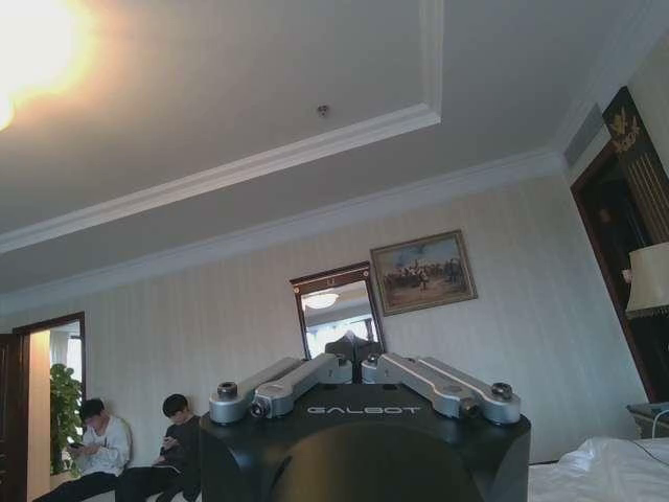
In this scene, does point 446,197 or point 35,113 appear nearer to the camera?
point 35,113

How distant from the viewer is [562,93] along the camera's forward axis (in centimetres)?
273.9

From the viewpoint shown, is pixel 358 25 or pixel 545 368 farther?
pixel 545 368

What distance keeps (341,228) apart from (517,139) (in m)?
1.669

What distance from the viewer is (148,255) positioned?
4.205 metres

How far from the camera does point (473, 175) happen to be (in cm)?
364.6

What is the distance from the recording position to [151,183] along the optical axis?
10.250 ft

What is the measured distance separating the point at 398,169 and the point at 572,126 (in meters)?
1.330

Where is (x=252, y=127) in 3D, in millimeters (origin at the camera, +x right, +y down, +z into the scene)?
(-503, -830, 2677)

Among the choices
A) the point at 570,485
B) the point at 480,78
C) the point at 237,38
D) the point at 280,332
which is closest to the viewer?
the point at 570,485

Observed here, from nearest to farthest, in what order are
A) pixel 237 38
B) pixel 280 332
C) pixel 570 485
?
1. pixel 570 485
2. pixel 237 38
3. pixel 280 332

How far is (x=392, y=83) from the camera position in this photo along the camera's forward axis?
2.501m

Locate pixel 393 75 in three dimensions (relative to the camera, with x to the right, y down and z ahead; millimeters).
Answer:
(385, -1065, 2436)

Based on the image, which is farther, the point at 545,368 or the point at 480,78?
the point at 545,368

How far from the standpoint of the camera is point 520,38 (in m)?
2.150

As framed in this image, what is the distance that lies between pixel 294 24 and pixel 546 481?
2113 mm

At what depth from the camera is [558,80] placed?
2.582 metres

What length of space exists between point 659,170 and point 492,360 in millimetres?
1767

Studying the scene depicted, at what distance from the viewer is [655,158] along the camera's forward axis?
7.236ft

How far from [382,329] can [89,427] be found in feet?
9.153

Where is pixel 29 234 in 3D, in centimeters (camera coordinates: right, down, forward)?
(-253.7, -16.0, 343.3)

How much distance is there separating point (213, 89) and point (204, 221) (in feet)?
5.224

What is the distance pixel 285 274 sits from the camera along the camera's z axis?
3887mm
